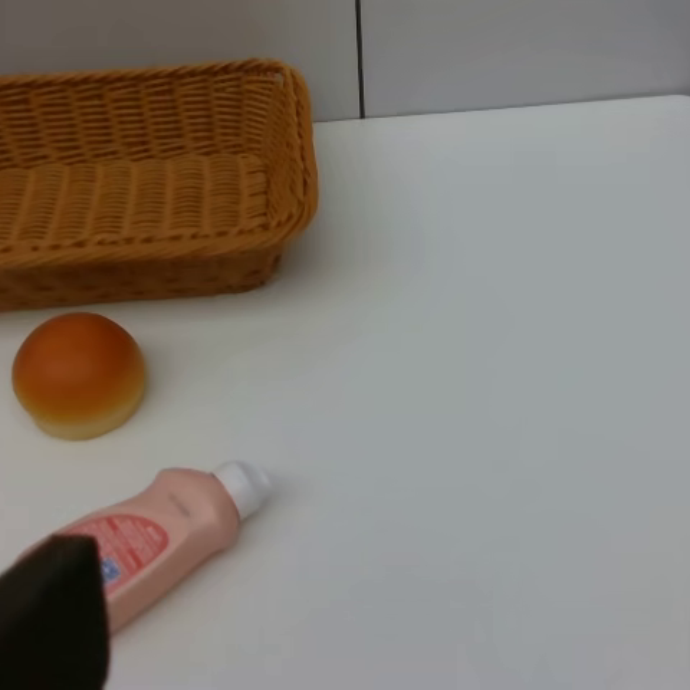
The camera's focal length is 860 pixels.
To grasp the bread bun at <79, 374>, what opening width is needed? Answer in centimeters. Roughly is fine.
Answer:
7 centimeters.
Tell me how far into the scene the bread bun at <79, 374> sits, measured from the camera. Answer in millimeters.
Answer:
451 millimeters.
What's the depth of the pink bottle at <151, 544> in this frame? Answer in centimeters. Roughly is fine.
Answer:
39 centimeters.
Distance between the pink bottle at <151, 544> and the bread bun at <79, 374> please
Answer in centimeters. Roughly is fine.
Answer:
11 centimeters.
